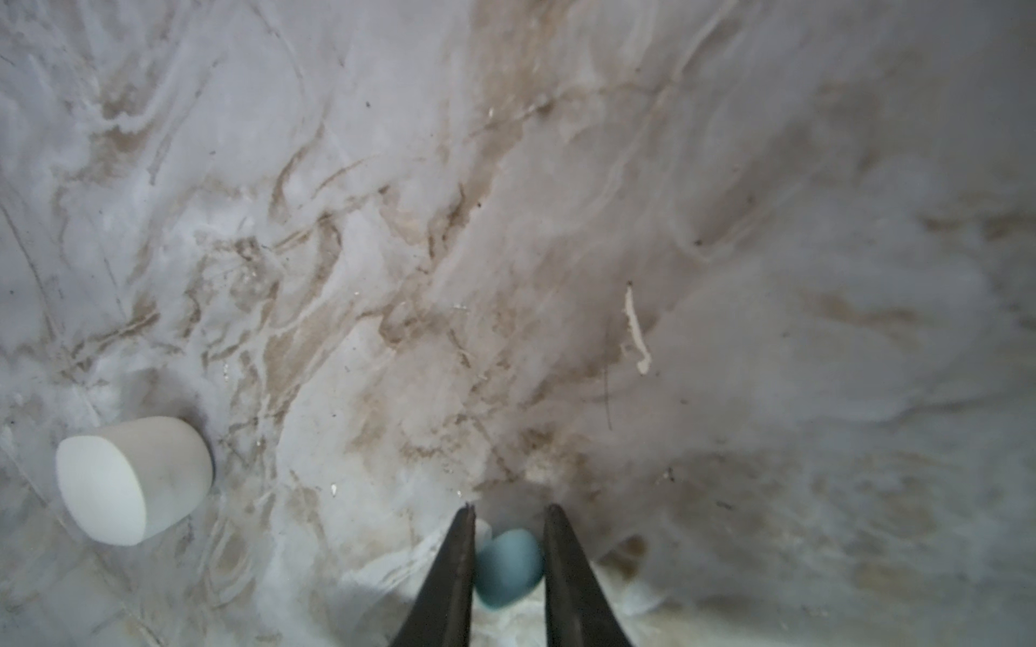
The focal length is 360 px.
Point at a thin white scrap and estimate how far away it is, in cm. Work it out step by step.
Position in the image: (631, 313)
Opposite edges: (627, 286), (646, 374)
Apparent size = √((646 − 627)² + (374 − 286)²) = 90 px
True size ≈ 1.9 cm
Distance = focal length × true size / apparent size = 360 × 1.9 / 90 = 7.6 cm
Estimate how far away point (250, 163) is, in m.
0.115
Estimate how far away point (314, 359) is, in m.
0.118
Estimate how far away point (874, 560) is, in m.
0.073
